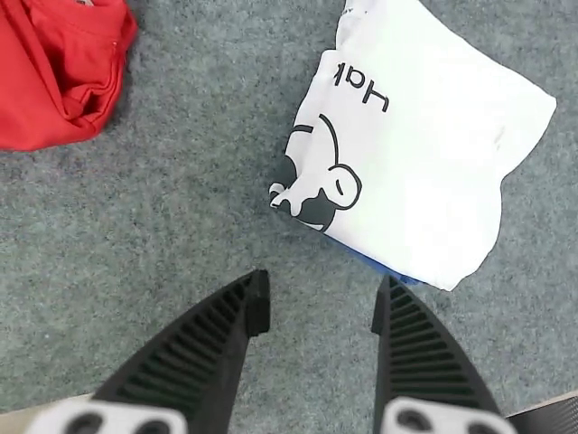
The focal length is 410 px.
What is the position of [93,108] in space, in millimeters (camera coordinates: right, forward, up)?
(-113, 242, 61)

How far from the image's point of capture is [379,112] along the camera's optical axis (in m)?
0.257

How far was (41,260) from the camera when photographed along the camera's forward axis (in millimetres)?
253

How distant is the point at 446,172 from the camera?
0.259 m

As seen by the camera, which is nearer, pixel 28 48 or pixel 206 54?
pixel 28 48

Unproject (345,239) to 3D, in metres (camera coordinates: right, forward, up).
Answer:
(0.036, 0.251, -0.016)

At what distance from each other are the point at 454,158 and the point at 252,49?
0.151m

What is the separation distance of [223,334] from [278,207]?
0.463 ft

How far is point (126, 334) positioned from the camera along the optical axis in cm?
26.3

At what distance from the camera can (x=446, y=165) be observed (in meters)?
0.259

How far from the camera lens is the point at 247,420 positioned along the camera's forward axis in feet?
0.909

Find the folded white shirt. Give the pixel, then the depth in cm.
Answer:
(425, 162), 25.7 cm

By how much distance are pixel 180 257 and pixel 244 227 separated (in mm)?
47

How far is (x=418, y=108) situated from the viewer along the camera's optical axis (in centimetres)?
26.0

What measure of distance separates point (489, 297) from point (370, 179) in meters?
0.159

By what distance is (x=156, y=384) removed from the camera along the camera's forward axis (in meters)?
0.083

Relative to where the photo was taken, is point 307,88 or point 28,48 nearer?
point 28,48
